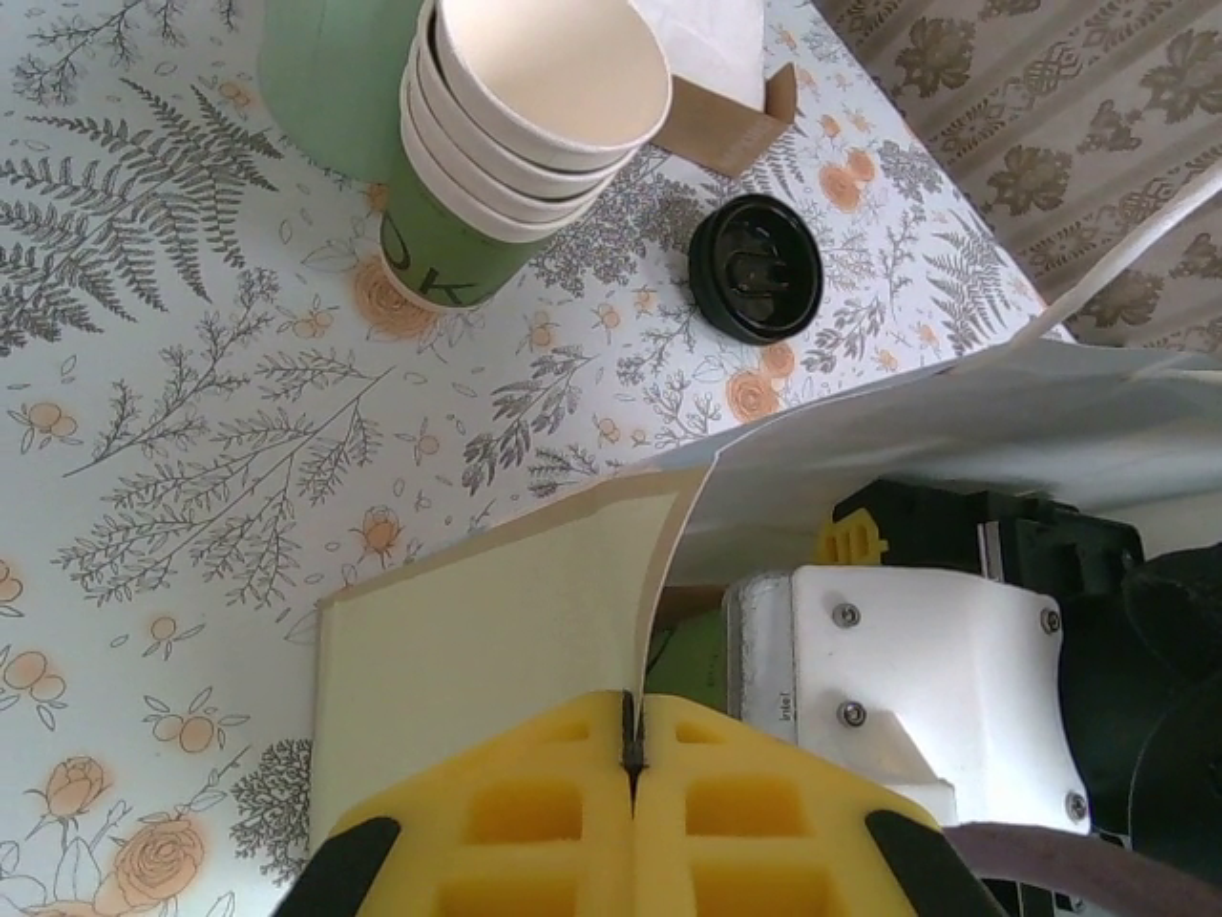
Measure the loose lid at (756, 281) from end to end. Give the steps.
Physical size: about 9.3 cm
Opposite edges: (756, 193), (756, 344)
Size in pixels = 344 - 193 = 151 px
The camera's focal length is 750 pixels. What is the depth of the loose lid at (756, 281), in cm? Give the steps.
Depth = focal length * physical size / size in pixels = 750 * 9.3 / 151 = 46.2 cm
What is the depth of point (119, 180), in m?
0.322
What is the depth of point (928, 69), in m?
0.667
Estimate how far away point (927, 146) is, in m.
0.711
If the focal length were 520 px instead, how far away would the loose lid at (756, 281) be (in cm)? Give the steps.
Depth = focal length * physical size / size in pixels = 520 * 9.3 / 151 = 32.0 cm
